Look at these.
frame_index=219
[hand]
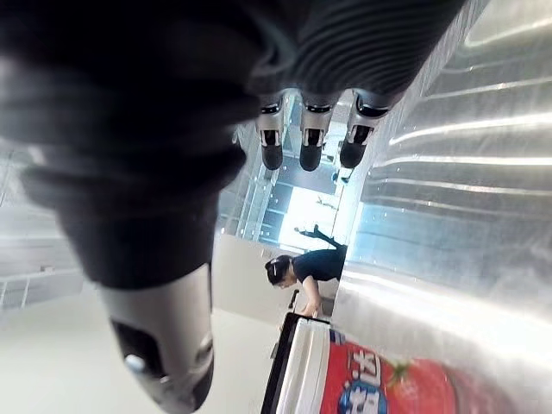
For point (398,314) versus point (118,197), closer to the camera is point (118,197).
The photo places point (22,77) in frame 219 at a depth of 4 cm.
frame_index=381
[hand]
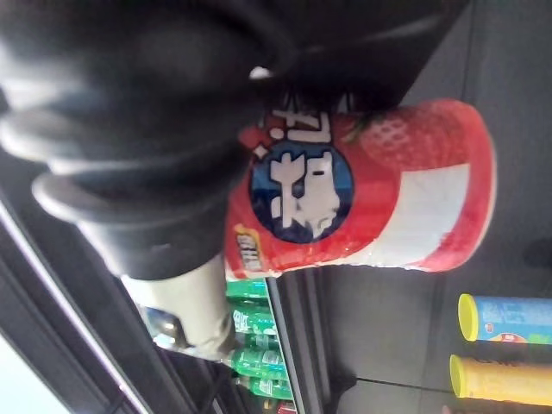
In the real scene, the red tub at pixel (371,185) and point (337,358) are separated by 78 cm, point to point.
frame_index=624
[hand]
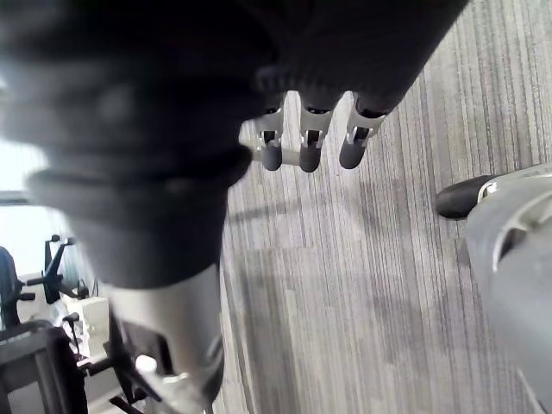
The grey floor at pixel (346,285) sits 67 cm from the camera.
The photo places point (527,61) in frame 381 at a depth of 39 cm.
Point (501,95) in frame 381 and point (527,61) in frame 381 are 5 cm apart.
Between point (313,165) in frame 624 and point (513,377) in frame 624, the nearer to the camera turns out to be point (313,165) in frame 624.
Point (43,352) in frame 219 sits 179 cm from the camera.
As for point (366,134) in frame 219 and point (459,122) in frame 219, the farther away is point (459,122) in frame 219.
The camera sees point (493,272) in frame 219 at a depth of 16 cm.
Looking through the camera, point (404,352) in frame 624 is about 60 cm away.
